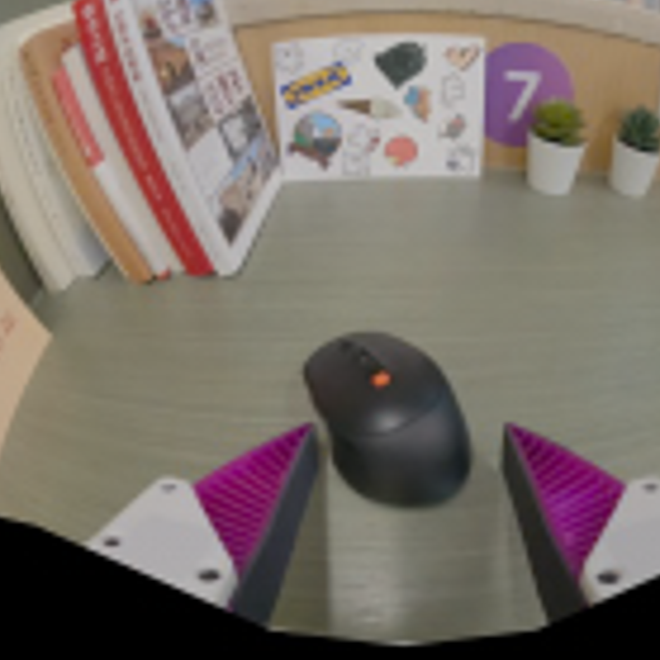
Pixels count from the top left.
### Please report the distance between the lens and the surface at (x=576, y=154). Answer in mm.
about 321 millimeters

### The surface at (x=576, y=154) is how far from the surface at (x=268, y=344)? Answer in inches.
about 13.0 inches

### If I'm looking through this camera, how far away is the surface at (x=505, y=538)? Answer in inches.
about 6.6 inches

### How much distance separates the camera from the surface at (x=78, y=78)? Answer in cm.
about 21.1 centimeters

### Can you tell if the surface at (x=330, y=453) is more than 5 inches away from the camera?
yes

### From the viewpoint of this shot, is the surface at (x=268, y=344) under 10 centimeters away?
no

